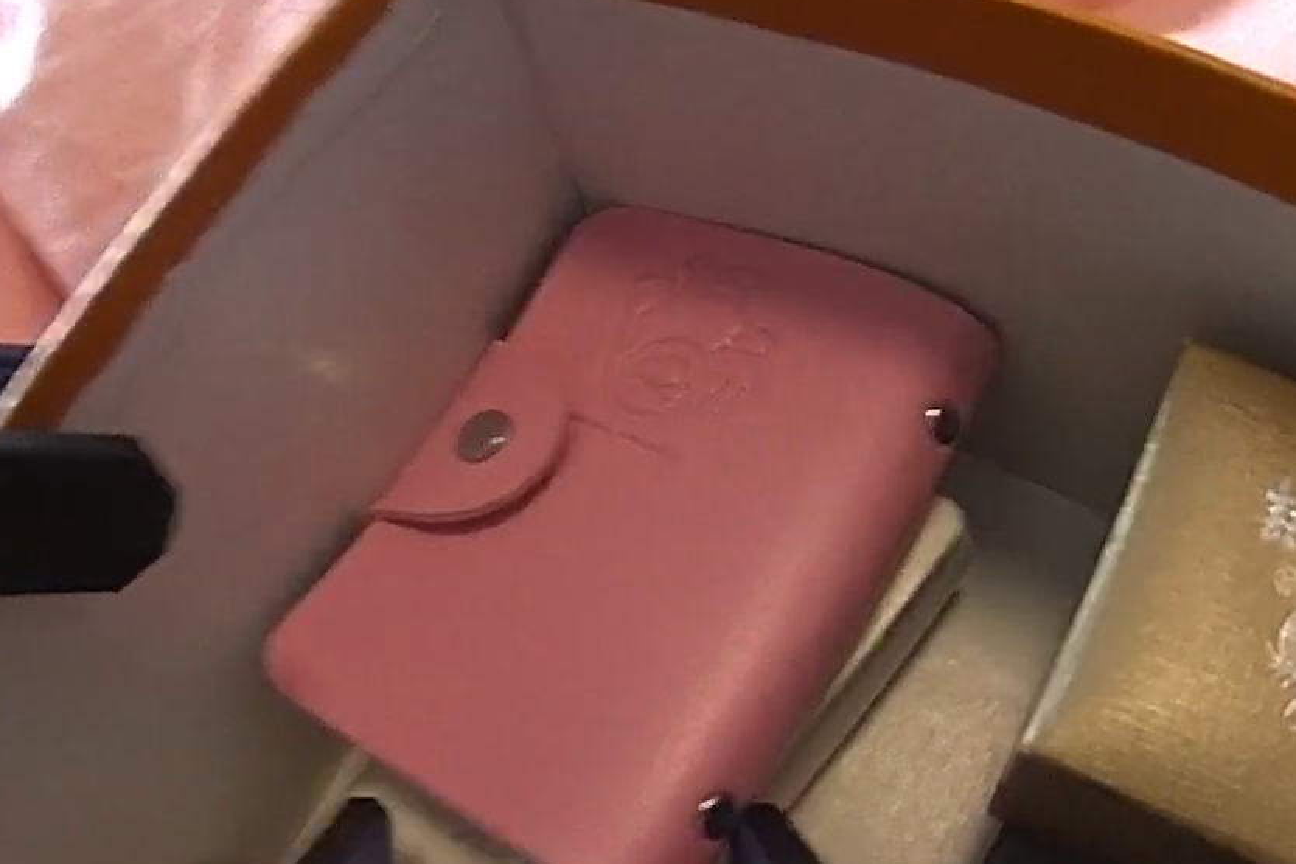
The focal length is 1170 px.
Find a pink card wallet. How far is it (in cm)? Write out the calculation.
Pixel: (597, 603)
Edge pixels: (456, 811), (803, 247)
Span in pixels = √((803 − 456)² + (811 − 247)²) = 662 px
Physical span ≈ 9.8 cm
Depth = focal length × physical span / span in pixels = 1170 × 9.8 / 662 = 17.3 cm
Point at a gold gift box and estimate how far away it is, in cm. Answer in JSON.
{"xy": [1279, 715], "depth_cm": 11.0}
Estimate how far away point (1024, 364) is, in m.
0.166
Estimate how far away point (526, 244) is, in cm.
19.0
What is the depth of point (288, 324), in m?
0.155
